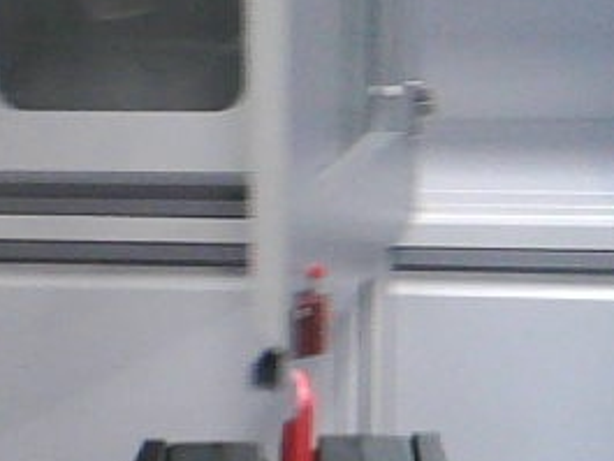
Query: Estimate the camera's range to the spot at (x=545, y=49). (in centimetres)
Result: 142 cm
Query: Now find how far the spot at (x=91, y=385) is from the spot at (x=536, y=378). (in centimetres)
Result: 42 cm
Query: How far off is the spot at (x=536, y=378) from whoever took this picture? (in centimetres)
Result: 105 cm
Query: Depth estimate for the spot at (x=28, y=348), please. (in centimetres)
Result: 110 cm
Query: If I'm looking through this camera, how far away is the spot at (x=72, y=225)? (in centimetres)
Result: 107 cm
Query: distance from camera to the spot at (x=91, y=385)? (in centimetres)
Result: 110 cm
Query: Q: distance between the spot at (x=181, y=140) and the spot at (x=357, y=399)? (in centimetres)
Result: 29 cm
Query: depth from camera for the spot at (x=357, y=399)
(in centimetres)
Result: 107 cm
